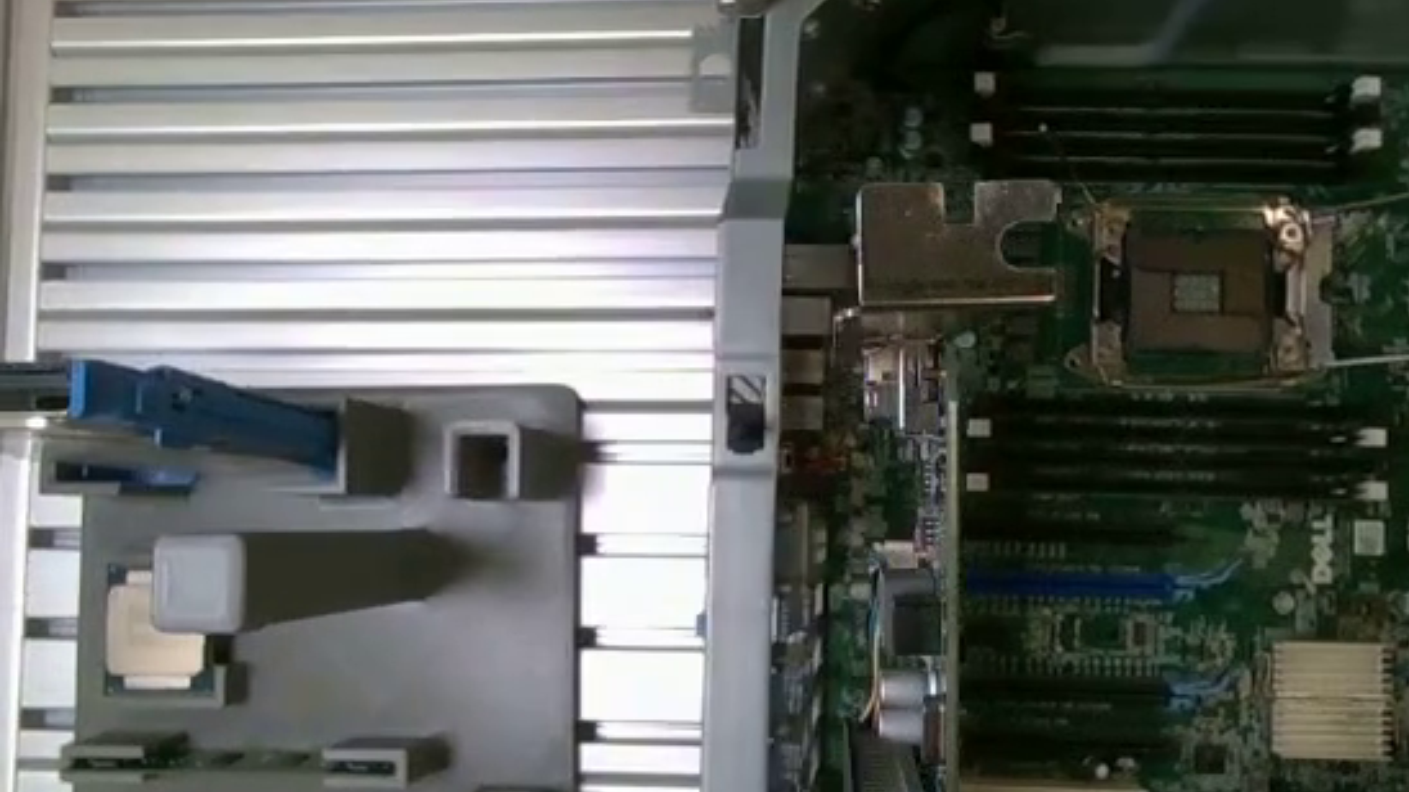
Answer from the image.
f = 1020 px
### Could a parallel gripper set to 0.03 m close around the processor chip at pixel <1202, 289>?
No.

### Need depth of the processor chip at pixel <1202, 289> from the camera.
~39.6 cm.

